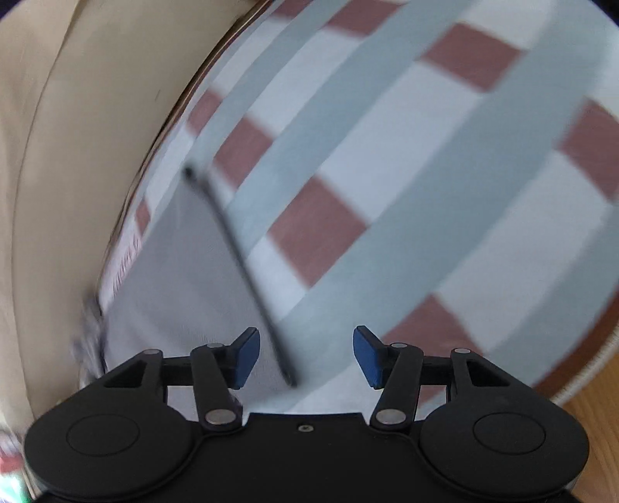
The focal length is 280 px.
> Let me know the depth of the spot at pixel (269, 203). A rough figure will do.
25 cm
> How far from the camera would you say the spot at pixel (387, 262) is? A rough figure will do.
19 cm
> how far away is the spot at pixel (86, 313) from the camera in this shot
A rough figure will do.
56 cm
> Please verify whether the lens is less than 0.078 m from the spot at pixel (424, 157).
no
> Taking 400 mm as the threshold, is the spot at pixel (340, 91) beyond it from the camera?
no
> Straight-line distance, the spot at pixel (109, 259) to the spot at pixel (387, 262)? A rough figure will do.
58 cm
